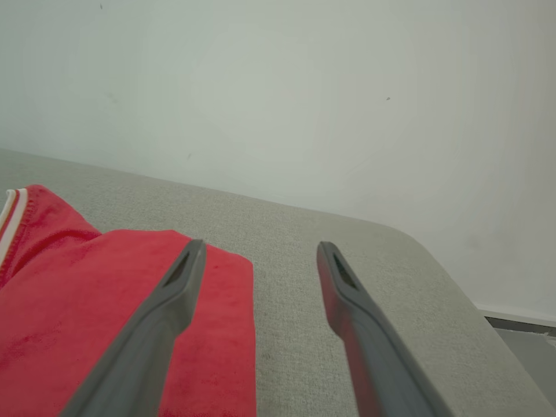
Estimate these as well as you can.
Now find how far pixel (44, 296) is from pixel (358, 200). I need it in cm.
59.9
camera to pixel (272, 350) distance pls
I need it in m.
0.214
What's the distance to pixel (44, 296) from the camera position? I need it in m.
0.171
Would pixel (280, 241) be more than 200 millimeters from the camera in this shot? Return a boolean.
True
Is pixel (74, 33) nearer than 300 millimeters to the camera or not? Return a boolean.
False
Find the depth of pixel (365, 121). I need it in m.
0.596
